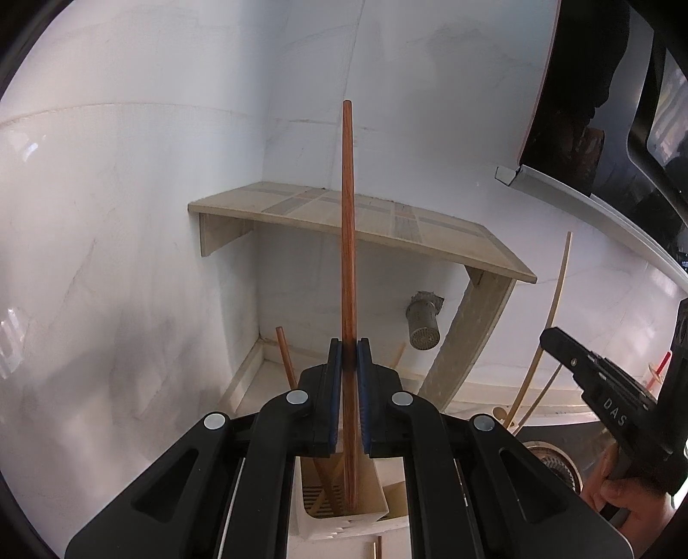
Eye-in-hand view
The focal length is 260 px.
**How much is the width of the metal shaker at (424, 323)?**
42 mm.

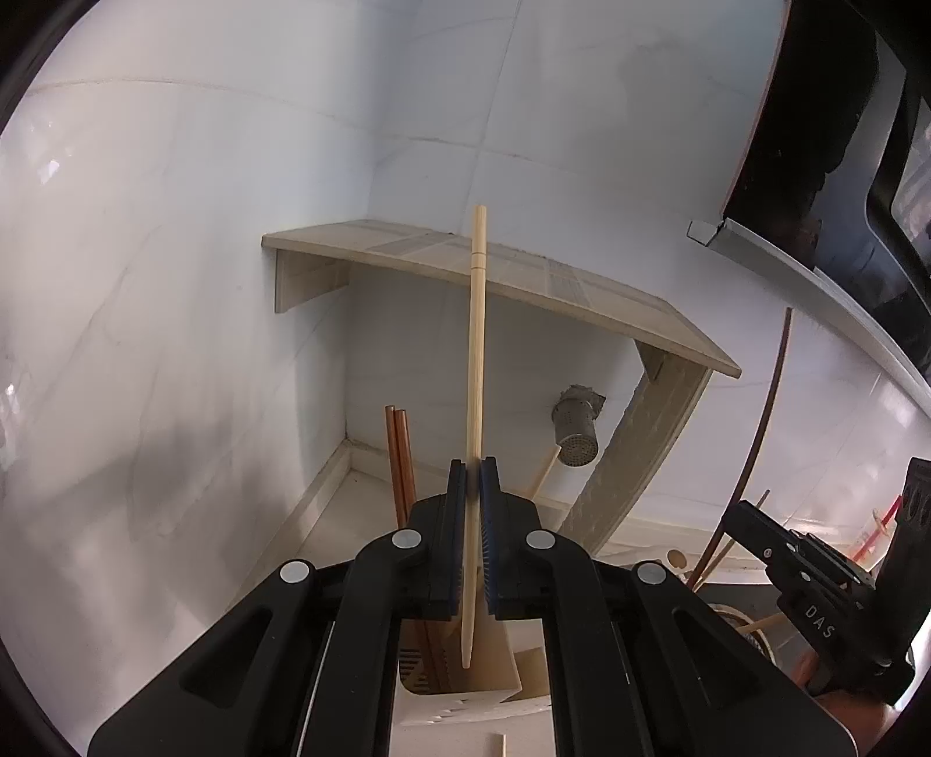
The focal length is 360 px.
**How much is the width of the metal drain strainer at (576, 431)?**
44 mm.

